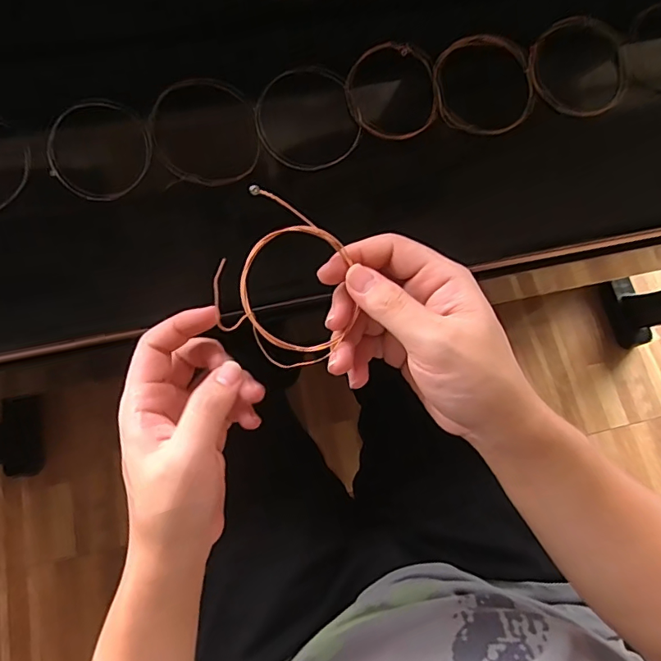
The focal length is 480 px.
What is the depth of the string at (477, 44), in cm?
34.6
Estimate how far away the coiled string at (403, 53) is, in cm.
34.0
